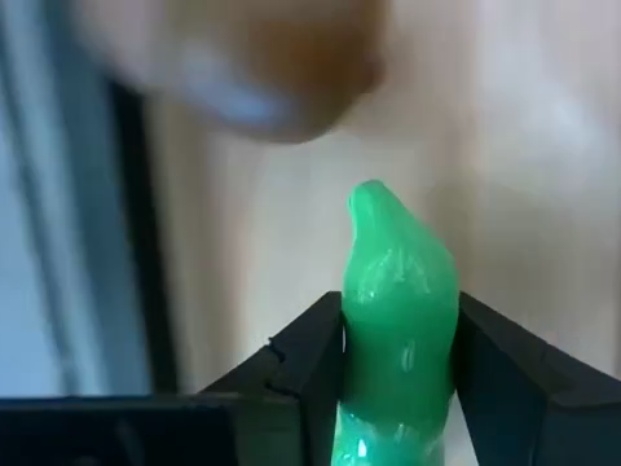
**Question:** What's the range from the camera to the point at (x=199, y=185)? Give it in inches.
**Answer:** about 5.3 inches

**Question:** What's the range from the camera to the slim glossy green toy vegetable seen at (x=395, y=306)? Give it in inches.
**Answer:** about 3.1 inches

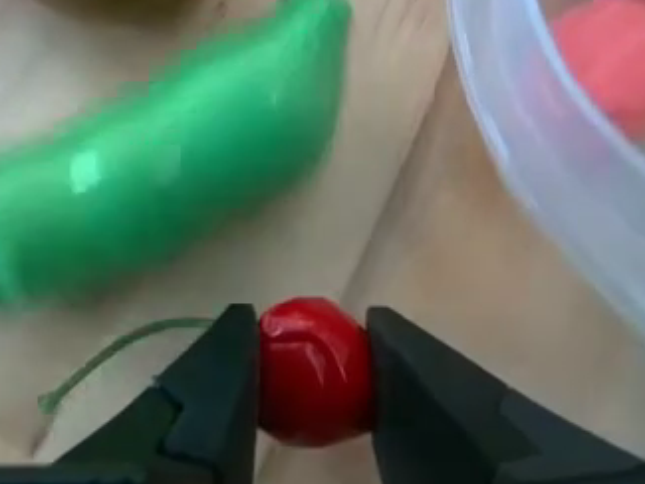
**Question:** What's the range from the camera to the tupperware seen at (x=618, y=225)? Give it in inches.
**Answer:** about 3.4 inches

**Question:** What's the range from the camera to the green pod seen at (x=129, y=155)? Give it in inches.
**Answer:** about 4.2 inches

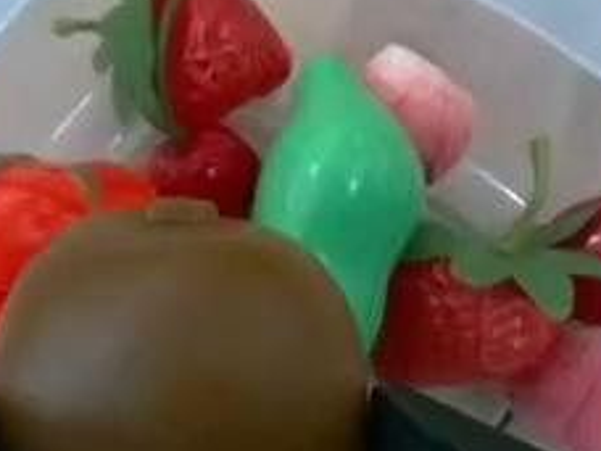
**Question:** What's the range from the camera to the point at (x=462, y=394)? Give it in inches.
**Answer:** about 7.4 inches

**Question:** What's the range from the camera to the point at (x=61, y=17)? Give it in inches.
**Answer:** about 7.6 inches

